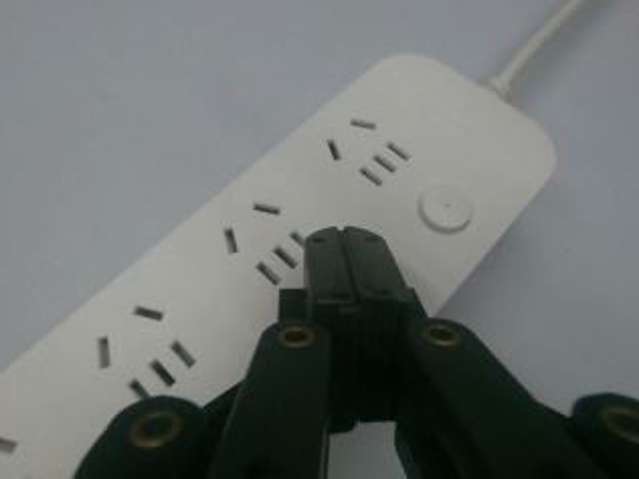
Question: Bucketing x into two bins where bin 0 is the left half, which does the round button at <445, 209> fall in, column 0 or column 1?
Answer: column 1

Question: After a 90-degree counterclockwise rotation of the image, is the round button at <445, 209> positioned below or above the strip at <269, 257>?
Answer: above

